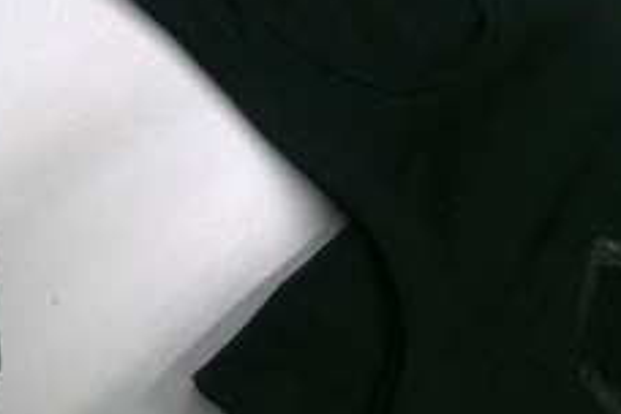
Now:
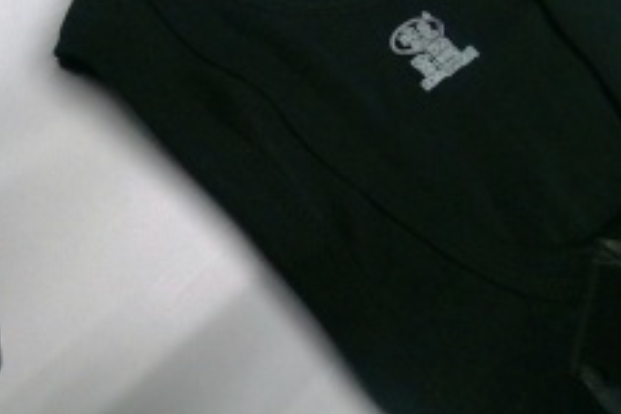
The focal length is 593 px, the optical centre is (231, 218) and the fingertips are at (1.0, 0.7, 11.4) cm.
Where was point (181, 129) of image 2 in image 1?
out of view
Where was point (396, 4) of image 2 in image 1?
out of view
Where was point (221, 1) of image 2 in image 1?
out of view
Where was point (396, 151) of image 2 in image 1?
[289, 4]
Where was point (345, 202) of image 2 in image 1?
[250, 30]
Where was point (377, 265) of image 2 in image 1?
[270, 64]
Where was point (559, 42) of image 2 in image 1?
out of view
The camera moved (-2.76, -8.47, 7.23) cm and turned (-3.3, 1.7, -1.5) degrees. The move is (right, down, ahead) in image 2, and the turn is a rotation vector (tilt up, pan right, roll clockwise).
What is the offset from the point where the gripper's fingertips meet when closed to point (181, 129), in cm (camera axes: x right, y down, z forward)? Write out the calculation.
In image 1: out of view, so can't triangulate
Depth by eye ≈ 15.6 cm
Right of the camera = (x − centre x) × depth / focal length = (181 − 231) × 15.6 / 593 = -1.3 cm
Down from the camera = (y − centre y) × depth / focal length = (129 − 218) × 15.6 / 593 = -2.3 cm
Offset = (right, down, depth) − fingertips = (-1.3, -2.3, 15.6) − (1.0, 0.7, 11.4) = (-2.3, -3.0, 4.2) cm
Between the fingers? no
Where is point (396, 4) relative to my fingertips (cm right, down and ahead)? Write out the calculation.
In image 1: out of view, so can't triangulate
Depth by eye ≈ 19.7 cm
Right of the camera = (x − centre x) × depth / focal length = (396 − 231) × 19.7 / 593 = 5.5 cm
Down from the camera = (y − centre y) × depth / focal length = (4 − 218) × 19.7 / 593 = -7.1 cm
Offset = (right, down, depth) − fingertips = (5.5, -7.1, 19.7) − (1.0, 0.7, 11.4) = (4.5, -7.8, 8.3) cm
Between the fingers? no
